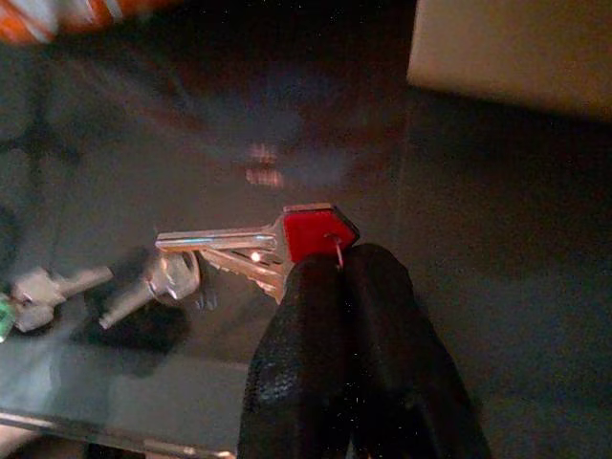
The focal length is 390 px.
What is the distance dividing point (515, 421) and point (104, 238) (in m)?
0.175

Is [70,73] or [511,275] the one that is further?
[70,73]

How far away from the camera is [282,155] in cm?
16.5

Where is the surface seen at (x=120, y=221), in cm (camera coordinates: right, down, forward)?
(-8.2, -0.2, 17.1)

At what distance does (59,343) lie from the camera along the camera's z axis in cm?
16.8

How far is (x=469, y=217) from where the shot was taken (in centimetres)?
14.5

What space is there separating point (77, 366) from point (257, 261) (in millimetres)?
109

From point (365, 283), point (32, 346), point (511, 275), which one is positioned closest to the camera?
point (365, 283)

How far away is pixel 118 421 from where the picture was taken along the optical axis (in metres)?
0.157

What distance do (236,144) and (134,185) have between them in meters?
0.050

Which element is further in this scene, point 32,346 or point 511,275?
point 32,346

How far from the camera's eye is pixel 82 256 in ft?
0.564

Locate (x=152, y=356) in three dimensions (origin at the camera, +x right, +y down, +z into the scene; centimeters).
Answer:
(-6.3, 5.4, 15.8)

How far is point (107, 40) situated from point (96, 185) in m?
0.079

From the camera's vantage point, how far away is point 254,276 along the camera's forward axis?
0.119 metres

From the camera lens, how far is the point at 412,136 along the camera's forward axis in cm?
15.5

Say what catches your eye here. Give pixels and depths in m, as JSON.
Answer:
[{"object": "red-headed key", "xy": [306, 234], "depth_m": 0.096}]

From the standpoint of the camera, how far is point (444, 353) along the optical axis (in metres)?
0.064
